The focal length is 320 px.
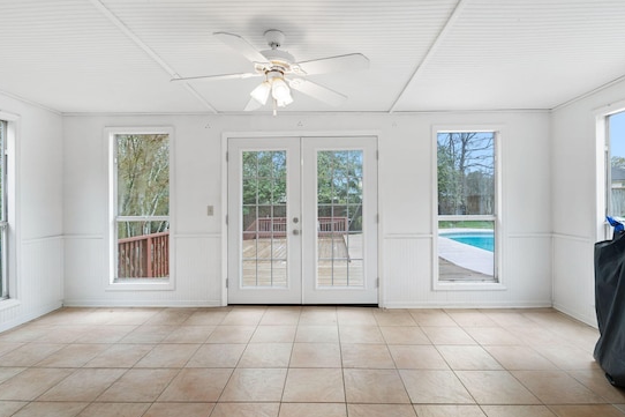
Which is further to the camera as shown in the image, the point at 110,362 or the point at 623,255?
the point at 110,362

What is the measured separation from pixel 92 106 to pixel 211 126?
1.34 metres

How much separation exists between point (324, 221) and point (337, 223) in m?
0.16

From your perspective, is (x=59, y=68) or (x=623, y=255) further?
(x=59, y=68)

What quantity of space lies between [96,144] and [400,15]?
390cm

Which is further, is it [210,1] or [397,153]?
[397,153]

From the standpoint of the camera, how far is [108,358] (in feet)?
8.87

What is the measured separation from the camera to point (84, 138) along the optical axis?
4.16 metres

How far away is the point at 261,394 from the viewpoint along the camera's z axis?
7.05 feet

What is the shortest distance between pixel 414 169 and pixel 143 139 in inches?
138

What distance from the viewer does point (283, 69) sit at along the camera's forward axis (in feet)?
7.51

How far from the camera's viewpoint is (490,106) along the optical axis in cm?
387

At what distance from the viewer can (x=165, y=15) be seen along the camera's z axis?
6.84 ft

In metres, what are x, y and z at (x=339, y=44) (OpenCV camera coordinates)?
(0.20, -1.20, 2.41)

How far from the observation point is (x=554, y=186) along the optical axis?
154 inches

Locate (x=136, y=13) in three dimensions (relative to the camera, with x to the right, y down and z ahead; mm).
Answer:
(-1089, -1206, 2068)

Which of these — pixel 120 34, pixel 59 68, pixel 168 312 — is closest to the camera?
pixel 120 34

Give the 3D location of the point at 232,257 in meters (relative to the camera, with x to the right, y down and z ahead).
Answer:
(-1.01, 0.62, 4.12)

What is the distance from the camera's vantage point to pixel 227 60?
2.68m

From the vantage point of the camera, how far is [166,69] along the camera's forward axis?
9.41 ft

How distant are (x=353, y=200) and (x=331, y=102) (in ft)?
5.37

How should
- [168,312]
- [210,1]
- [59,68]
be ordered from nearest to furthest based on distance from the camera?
[210,1] → [59,68] → [168,312]

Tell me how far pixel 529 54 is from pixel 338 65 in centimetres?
166
